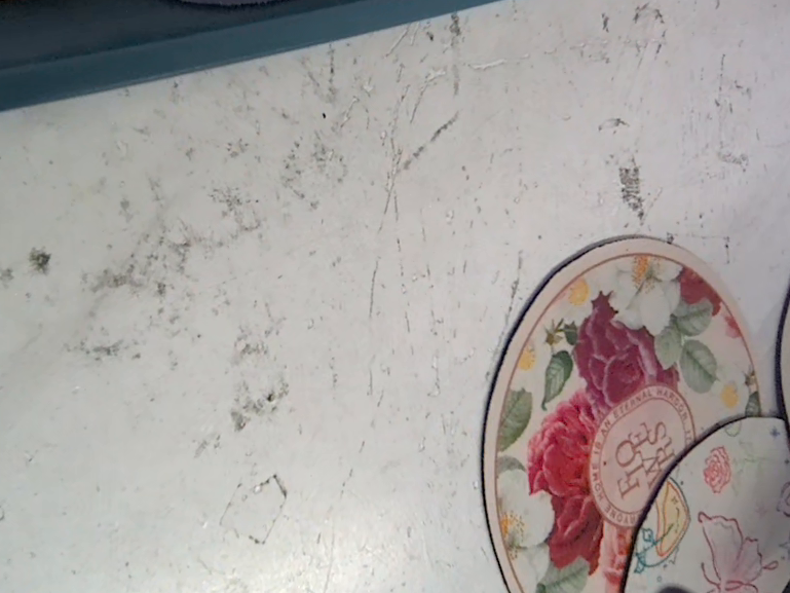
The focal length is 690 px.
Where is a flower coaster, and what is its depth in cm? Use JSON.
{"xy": [736, 528], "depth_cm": 34.0}
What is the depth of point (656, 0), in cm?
32.9
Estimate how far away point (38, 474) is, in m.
0.214
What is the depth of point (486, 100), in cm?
28.7
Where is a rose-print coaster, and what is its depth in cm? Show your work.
Position in the image: (626, 365)
Opposite edges: (508, 589), (699, 260)
Apparent size = sqrt((699 - 508)**2 + (589 - 260)**2) = 380 px
True size ~ 17.0 cm
Depth = focal length * true size / apparent size = 690 * 17.0 / 380 = 30.9 cm
